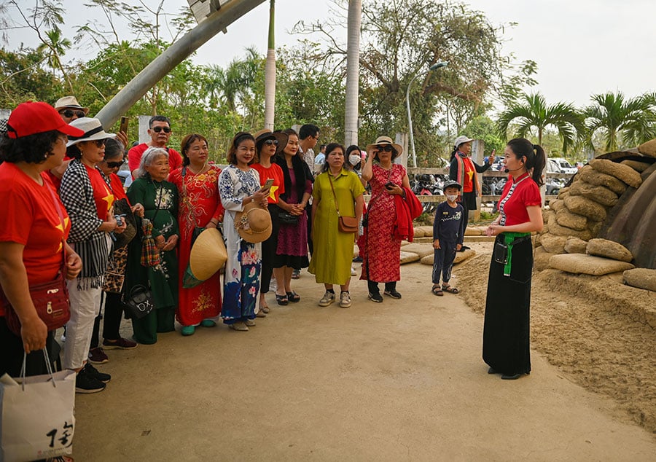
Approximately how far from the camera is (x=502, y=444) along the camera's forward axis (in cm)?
270

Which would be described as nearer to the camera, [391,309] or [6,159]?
[6,159]

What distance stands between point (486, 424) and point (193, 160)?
10.2ft

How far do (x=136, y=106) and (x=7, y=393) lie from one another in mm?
11644

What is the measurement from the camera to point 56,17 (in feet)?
30.9

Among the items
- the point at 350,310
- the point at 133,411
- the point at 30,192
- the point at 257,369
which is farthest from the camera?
the point at 350,310

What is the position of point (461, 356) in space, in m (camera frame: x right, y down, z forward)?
(1.09, 1.03, 4.01)

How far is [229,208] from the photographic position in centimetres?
427

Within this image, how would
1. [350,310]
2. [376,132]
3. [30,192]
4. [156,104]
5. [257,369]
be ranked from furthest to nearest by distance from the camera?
1. [376,132]
2. [156,104]
3. [350,310]
4. [257,369]
5. [30,192]

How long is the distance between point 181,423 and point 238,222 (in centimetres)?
189

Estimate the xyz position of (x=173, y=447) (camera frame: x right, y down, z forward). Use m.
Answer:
(-0.82, 1.15, 2.59)

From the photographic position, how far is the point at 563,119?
472 inches

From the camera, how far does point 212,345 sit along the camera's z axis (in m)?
4.11

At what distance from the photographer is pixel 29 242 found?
215 centimetres

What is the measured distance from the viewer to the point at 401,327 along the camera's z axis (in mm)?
4711

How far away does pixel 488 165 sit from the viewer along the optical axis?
338 inches

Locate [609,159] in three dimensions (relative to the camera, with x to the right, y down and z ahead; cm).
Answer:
(345, -87, 598)

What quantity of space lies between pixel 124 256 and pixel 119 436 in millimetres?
1603

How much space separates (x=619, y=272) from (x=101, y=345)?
4.87 metres

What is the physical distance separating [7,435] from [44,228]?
843 mm

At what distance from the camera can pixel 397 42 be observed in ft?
58.4

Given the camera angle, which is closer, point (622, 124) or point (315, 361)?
point (315, 361)
